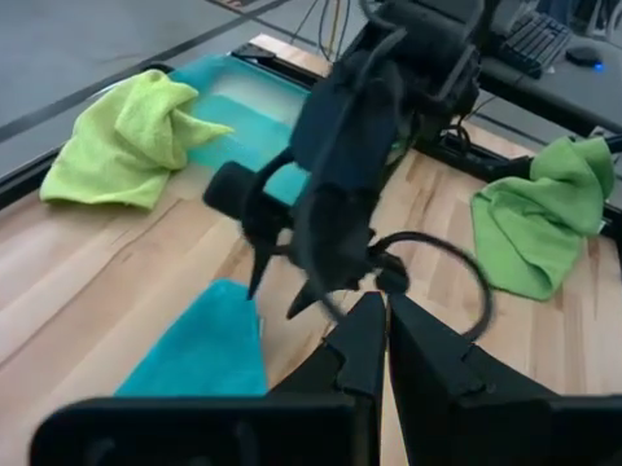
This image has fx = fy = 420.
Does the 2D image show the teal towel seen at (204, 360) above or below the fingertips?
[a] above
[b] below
[b]
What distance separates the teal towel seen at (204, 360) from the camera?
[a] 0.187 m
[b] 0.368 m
[b]
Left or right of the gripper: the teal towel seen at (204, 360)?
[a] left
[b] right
[a]
